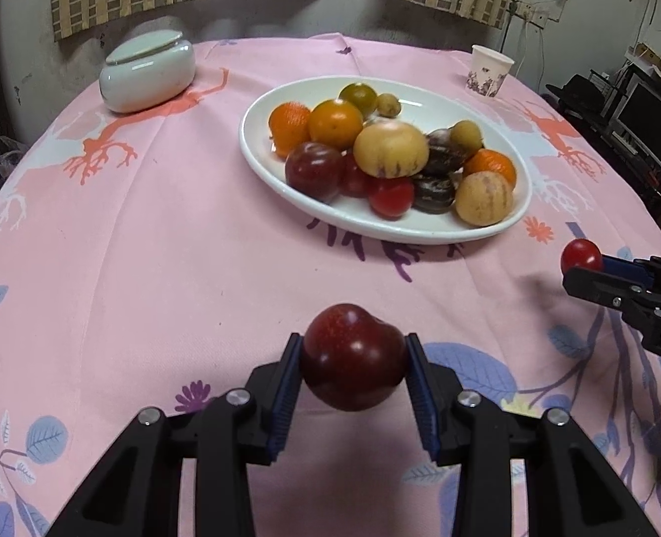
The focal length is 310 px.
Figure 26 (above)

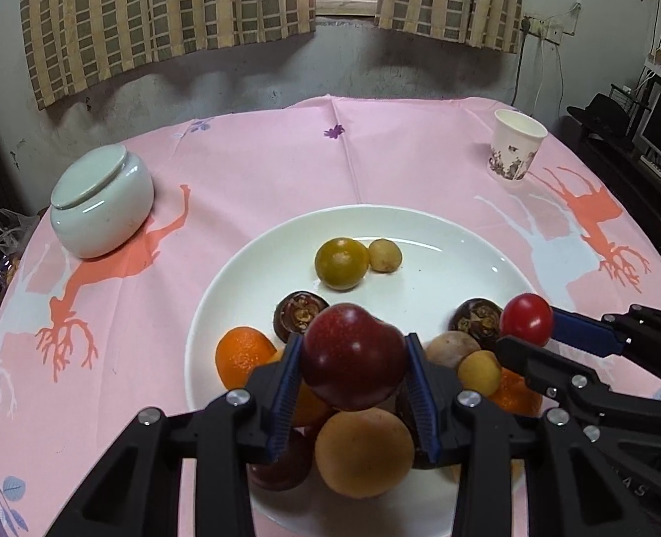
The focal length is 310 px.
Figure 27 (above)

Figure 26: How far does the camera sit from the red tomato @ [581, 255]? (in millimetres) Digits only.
136
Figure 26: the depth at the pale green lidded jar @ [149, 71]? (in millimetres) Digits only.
255
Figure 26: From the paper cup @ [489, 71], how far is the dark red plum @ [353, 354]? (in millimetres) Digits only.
475
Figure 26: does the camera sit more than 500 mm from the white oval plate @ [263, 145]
no
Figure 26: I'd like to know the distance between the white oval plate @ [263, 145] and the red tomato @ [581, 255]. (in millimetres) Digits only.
241
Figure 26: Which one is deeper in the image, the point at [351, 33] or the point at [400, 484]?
point at [351, 33]
